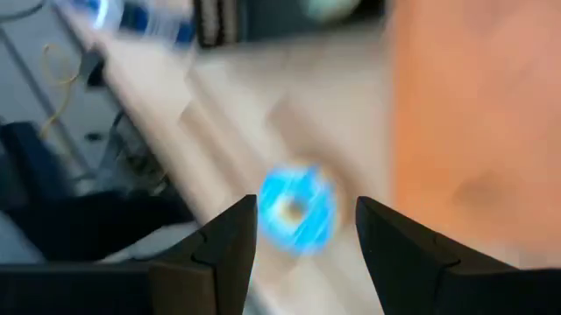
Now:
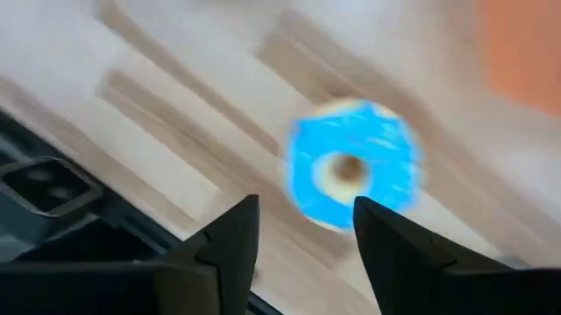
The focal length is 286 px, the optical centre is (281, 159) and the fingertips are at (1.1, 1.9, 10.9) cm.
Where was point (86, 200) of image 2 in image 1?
[156, 180]
